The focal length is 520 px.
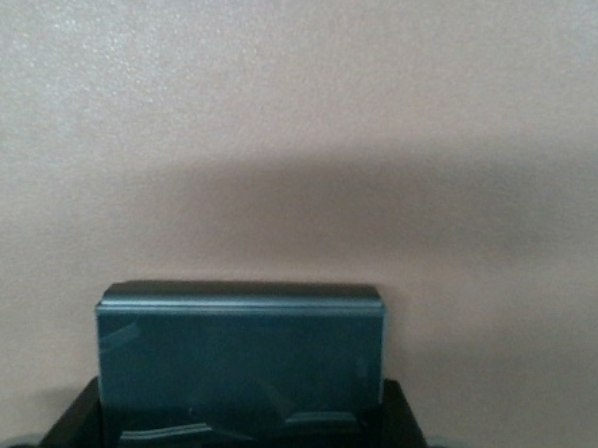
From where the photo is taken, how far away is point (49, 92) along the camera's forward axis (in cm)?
13.4

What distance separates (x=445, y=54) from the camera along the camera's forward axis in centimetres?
13.5

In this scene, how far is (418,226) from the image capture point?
143 millimetres

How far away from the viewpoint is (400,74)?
13.5 centimetres

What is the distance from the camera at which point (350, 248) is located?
0.14m

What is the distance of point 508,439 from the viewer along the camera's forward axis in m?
0.15

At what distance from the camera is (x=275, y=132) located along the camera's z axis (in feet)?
0.45

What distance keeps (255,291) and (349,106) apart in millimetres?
54

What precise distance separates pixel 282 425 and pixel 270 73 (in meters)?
0.09

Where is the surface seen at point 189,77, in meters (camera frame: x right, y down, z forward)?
(-0.029, -0.038, 0.134)

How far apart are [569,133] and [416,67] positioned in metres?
0.04

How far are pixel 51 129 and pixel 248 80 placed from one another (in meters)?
0.05

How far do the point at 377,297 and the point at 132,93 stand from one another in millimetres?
83

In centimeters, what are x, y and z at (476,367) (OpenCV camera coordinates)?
(5.0, 4.1, 15.0)

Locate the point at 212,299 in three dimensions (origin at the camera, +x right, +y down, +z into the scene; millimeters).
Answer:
(-22, 19, 130)

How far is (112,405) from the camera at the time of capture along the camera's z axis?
0.428 ft

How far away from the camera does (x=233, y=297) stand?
13.0 centimetres

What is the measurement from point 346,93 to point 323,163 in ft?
0.06
